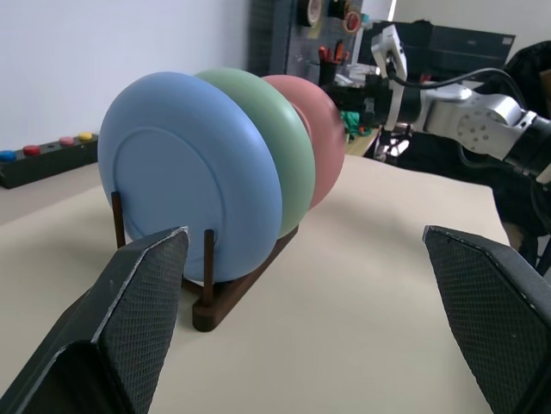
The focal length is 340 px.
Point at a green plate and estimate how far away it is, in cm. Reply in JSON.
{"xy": [274, 116], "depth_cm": 25.6}
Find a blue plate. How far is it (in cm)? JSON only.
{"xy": [186, 159], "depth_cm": 22.9}
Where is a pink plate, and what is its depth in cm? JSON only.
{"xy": [318, 112], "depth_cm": 33.5}
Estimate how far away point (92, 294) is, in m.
0.06
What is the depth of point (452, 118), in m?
0.38
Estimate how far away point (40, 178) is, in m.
0.49
